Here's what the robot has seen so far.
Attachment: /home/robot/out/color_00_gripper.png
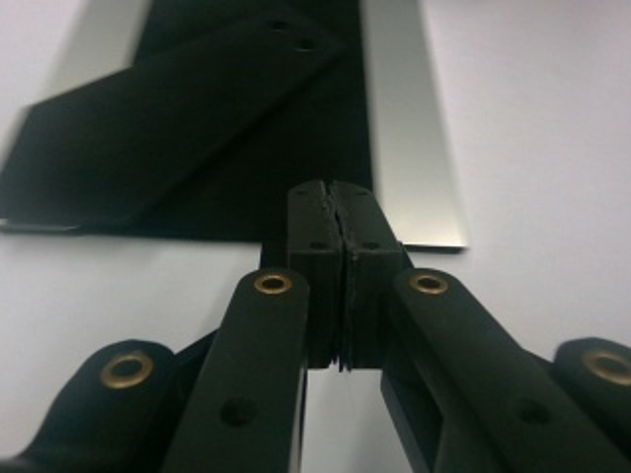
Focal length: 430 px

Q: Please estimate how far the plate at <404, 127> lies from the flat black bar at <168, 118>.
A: approx. 94 mm
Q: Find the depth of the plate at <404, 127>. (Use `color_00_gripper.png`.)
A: approx. 178 mm
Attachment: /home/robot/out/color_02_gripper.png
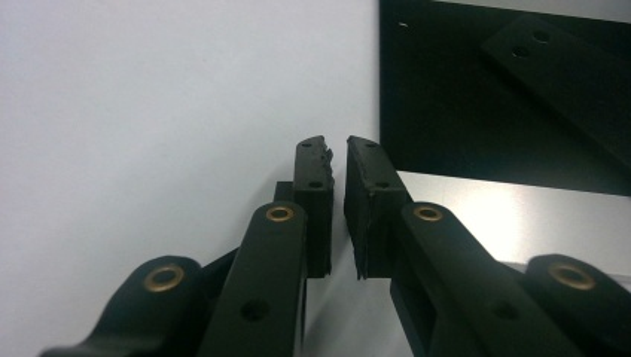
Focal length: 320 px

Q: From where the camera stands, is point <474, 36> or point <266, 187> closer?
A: point <266, 187>
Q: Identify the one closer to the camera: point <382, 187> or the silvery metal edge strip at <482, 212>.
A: point <382, 187>
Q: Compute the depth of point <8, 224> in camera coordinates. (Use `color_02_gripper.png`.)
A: approx. 100 mm
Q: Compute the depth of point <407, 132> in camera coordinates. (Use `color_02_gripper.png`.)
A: approx. 118 mm
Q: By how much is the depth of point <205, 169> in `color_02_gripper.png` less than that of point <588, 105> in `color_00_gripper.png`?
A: 81 mm
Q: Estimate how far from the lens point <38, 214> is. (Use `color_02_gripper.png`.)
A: approx. 102 mm
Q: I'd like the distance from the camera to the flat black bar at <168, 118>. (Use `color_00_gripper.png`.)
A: approx. 156 mm
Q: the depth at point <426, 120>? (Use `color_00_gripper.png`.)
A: approx. 180 mm
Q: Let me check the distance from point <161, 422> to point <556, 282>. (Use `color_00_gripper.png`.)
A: approx. 140 mm
